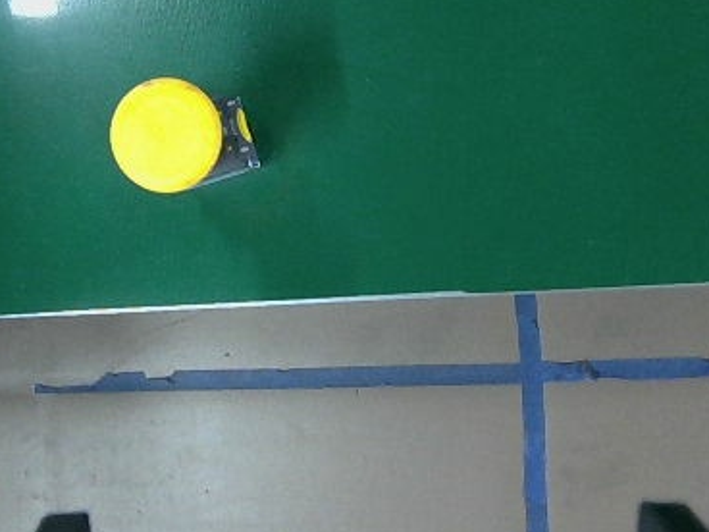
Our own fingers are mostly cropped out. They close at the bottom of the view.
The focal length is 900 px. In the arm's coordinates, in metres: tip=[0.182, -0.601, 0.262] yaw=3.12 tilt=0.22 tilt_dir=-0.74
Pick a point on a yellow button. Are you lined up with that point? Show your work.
Yellow button: at (166, 141)
Where the gripper would land: (415, 339)
Error right in the image ≈ -0.077 m
Error up in the image ≈ 0.085 m
Image right, in the arm's axes = (cos(yaw), sin(yaw)) = (cos(3.12), sin(3.12)) = (-1.000, 0.022)
Image up, in the arm's axes = (-sin(yaw), cos(yaw)) = (-0.022, -1.000)
Move = error right × image right + error up × image up = -0.077 × (-1.000, 0.022) + 0.085 × (-0.022, -1.000) = (0.075, -0.087) m
Target = tip + move = (0.182, -0.601) + (0.075, -0.087) = (0.257, -0.688) m
Length of the move = √(0.075² + (-0.087)²) = 0.115 m
Lined up (within 0.02 m)? 0.115 ≥ 0.02, so no
